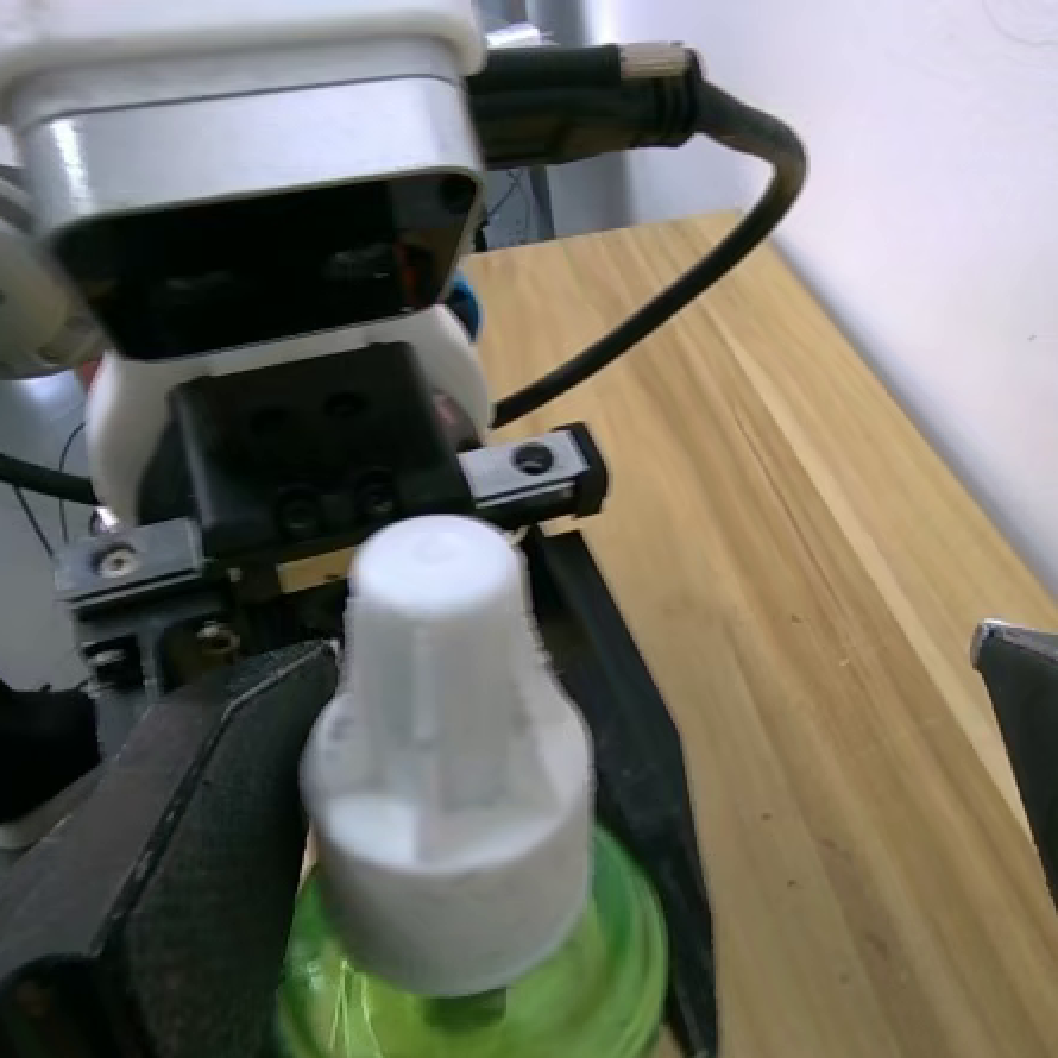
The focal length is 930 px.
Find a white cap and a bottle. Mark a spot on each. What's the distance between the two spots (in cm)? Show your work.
White cap: pixel (448, 761), depth ≈ 7.7 cm
Bottle: pixel (474, 980), depth ≈ 8.4 cm
Offset across the image ≈ 2.1 cm
Depth offset = 8.4 − 7.7 = 0.7 cm
Straight-line distance = √(offset across the image² + depth offset²) = √(2.1² + 0.7²) = 2.2 cm
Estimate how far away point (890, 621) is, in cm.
30.6
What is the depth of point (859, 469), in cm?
36.2
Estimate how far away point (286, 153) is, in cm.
8.3
